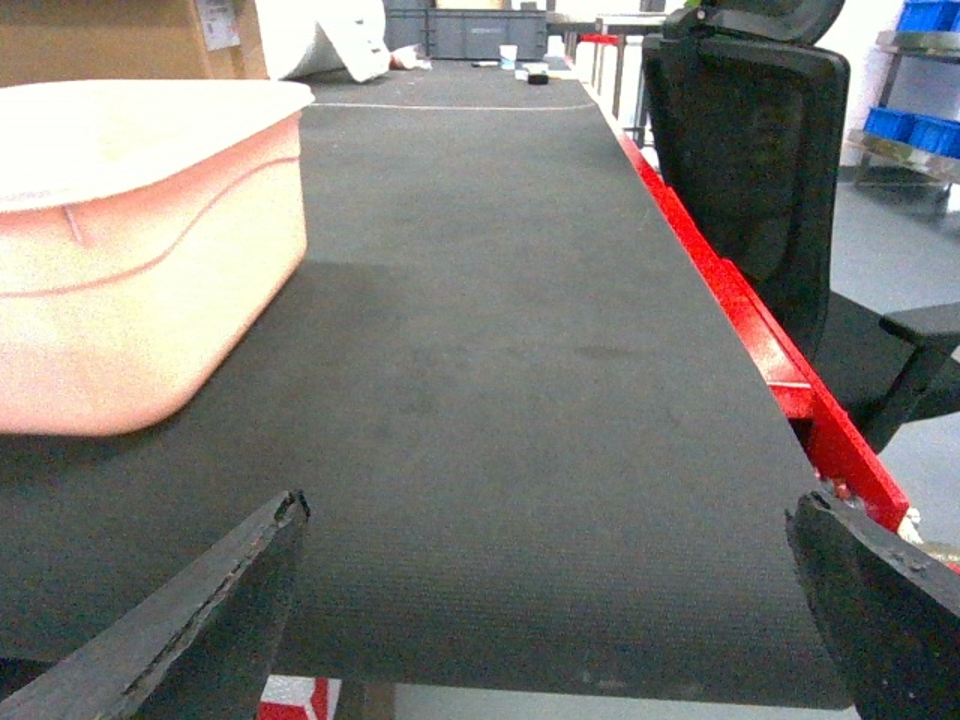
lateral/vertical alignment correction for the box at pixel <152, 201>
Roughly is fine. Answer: Go 17 centimeters to the left and 0 centimeters up.
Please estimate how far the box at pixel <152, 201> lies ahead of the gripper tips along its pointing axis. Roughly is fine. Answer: Still 20 centimeters.
